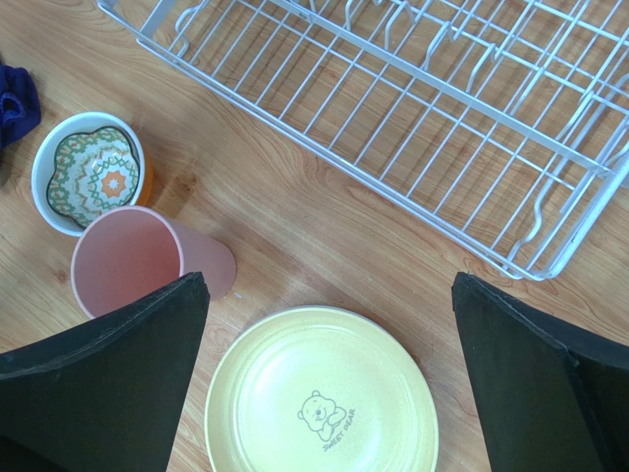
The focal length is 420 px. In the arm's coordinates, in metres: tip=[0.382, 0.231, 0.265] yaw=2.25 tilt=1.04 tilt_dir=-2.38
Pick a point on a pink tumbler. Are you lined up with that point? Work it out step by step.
Pink tumbler: at (139, 250)
Spot straight below the gripper: (369, 292)
Gap right in the picture ≈ -0.184 m
Gap up in the picture ≈ 0.034 m
Picture right, in the arm's axes = (cos(yaw), sin(yaw)) = (cos(2.25), sin(2.25)) = (-0.628, 0.778)
Picture up, in the arm's axes = (-sin(yaw), cos(yaw)) = (-0.778, -0.628)
Move = gap right × picture right + gap up × picture up = -0.184 × (-0.628, 0.778) + 0.034 × (-0.778, -0.628) = (0.089, -0.165) m
Goal = tip + move = (0.382, 0.231) + (0.089, -0.165) = (0.471, 0.066) m
Distance to move = √(0.089² + (-0.165)²) = 0.187 m
Lined up (within 0.02 m)? 0.187 ≥ 0.02, so no
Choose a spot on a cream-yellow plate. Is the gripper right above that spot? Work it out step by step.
Cream-yellow plate: at (319, 407)
Spot straight below the gripper: (369, 292)
Gap right in the picture ≈ -0.045 m
Gap up in the picture ≈ -0.101 m
Picture right, in the arm's axes = (cos(yaw), sin(yaw)) = (cos(2.25), sin(2.25)) = (-0.628, 0.778)
Picture up, in the arm's axes = (-sin(yaw), cos(yaw)) = (-0.778, -0.628)
Move = gap right × picture right + gap up × picture up = -0.045 × (-0.628, 0.778) + (-0.101) × (-0.778, -0.628) = (0.107, 0.028) m
Goal = tip + move = (0.382, 0.231) + (0.107, 0.028) = (0.489, 0.259) m
Distance to move = √(0.107² + 0.028²) = 0.111 m
Lined up (within 0.02 m)? 0.111 ≥ 0.02, so no
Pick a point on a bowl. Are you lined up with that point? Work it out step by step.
Bowl: at (92, 168)
Spot straight below the gripper: (369, 292)
Gap right in the picture ≈ -0.279 m
Gap up in the picture ≈ 0.125 m
Picture right, in the arm's axes = (cos(yaw), sin(yaw)) = (cos(2.25), sin(2.25)) = (-0.628, 0.778)
Picture up, in the arm's axes = (-sin(yaw), cos(yaw)) = (-0.778, -0.628)
Move = gap right × picture right + gap up × picture up = -0.279 × (-0.628, 0.778) + 0.125 × (-0.778, -0.628) = (0.078, -0.296) m
Goal = tip + move = (0.382, 0.231) + (0.078, -0.296) = (0.460, -0.065) m
Distance to move = √(0.078² + (-0.296)²) = 0.306 m
Lined up (within 0.02 m)? 0.306 ≥ 0.02, so no
